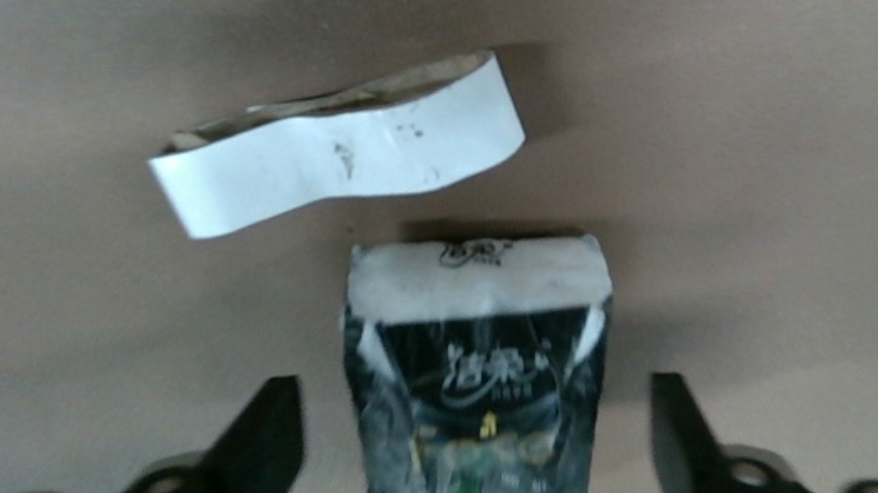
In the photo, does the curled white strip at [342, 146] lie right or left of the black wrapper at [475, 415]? left
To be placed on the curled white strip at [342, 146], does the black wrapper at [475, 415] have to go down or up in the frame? up
